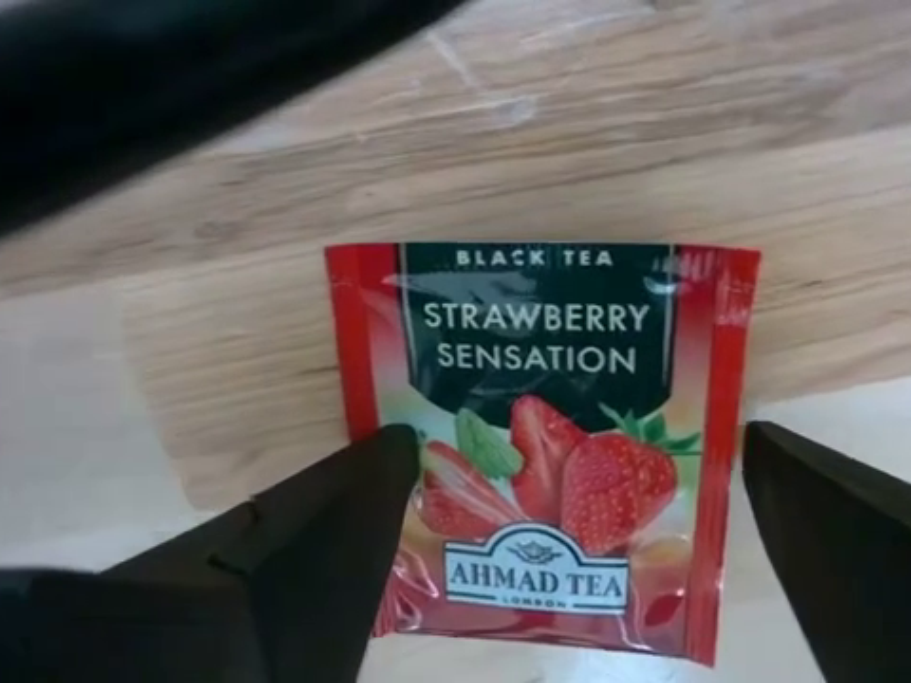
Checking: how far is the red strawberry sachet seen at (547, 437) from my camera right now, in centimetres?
That's 9.4cm.
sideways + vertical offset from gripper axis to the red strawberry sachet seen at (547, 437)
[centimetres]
About 0.6cm left and 1.0cm up.
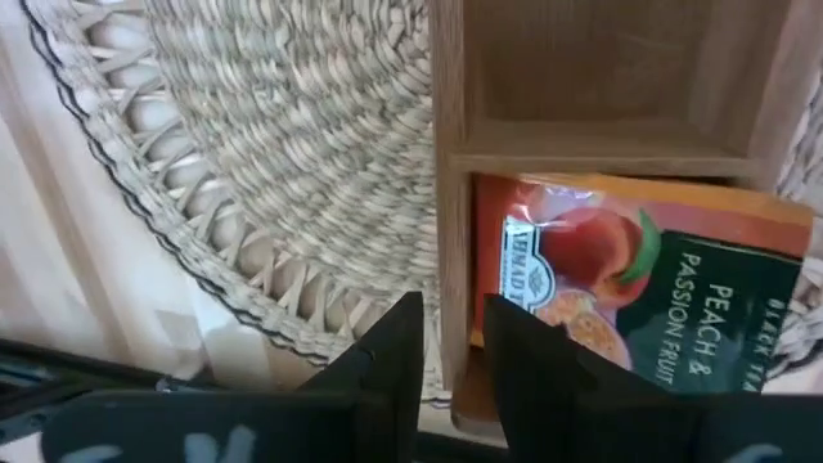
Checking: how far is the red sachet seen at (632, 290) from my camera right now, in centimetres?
That's 10.8cm.
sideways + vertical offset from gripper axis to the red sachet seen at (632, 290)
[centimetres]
About 4.6cm right and 0.4cm up.
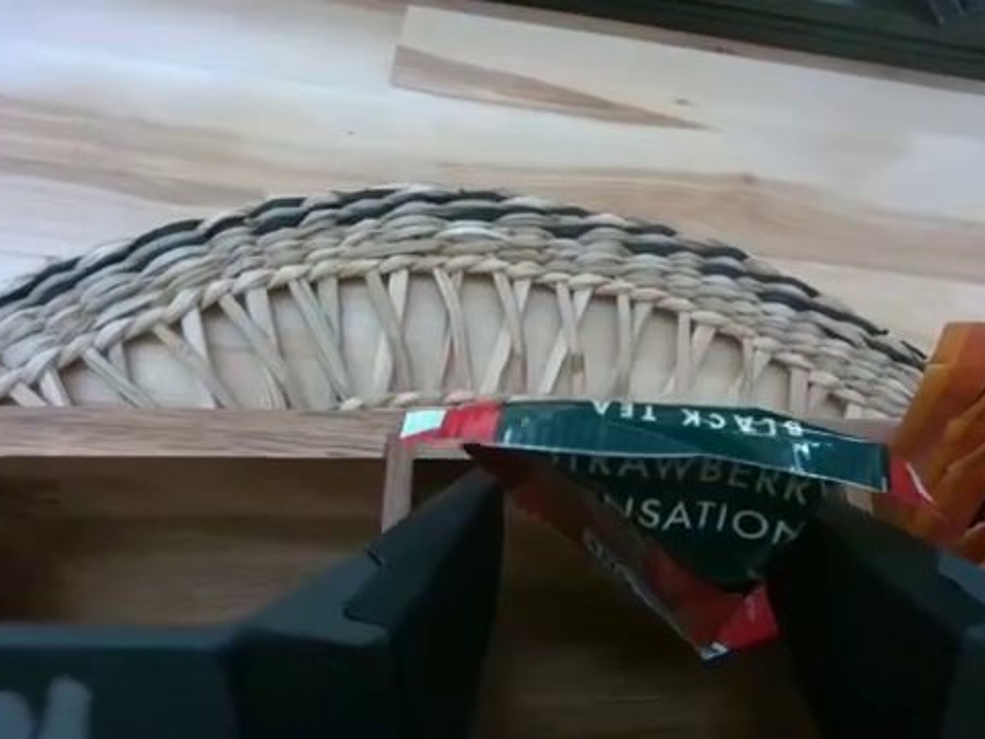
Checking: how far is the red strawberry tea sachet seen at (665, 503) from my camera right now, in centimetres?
That's 8.0cm.
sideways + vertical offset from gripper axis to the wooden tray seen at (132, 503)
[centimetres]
About 8.9cm left and 0.9cm down.
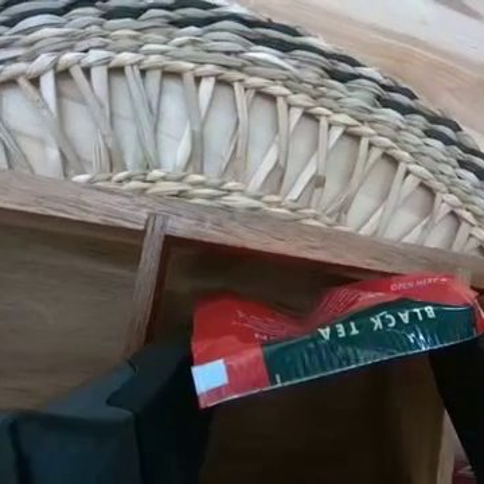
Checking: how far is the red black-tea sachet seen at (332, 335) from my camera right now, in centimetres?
That's 7.2cm.
